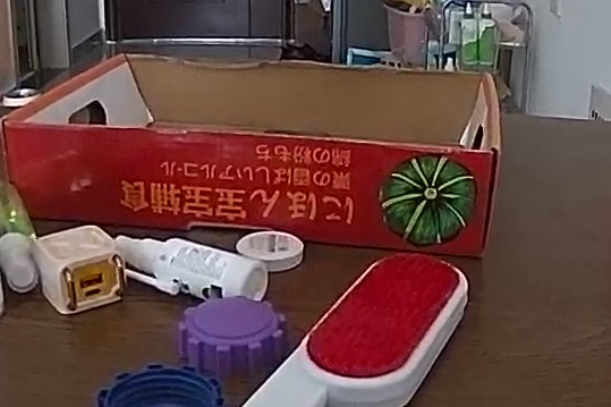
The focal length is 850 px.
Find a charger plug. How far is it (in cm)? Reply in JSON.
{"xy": [82, 276], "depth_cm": 44.6}
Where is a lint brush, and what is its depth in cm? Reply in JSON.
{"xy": [320, 378], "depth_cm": 35.9}
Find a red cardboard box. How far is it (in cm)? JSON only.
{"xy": [252, 185], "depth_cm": 52.5}
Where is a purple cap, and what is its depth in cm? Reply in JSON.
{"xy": [235, 332], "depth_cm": 40.5}
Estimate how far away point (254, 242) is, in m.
0.52
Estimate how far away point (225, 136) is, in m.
0.51
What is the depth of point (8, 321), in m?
0.44
